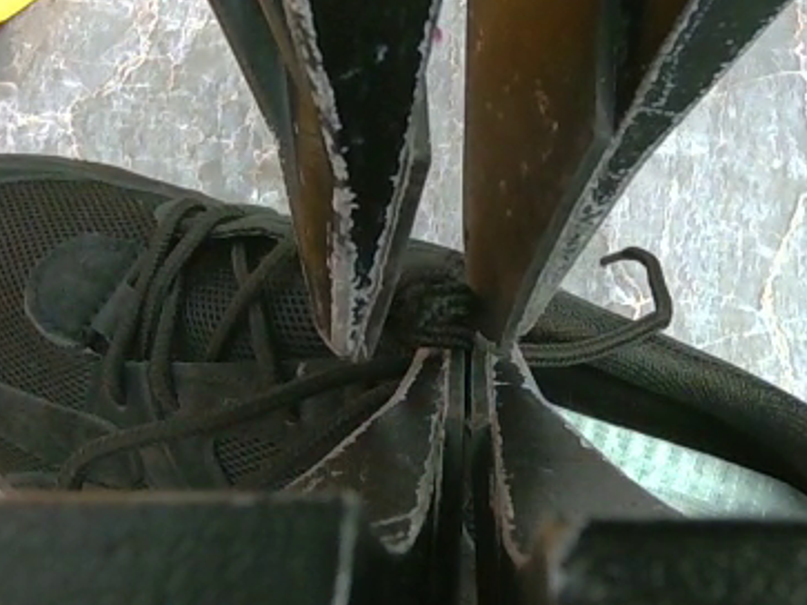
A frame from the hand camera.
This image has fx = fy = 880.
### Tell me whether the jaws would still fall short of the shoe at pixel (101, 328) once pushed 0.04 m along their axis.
no

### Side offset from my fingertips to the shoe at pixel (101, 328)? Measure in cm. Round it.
For the shoe at pixel (101, 328): 8 cm left.

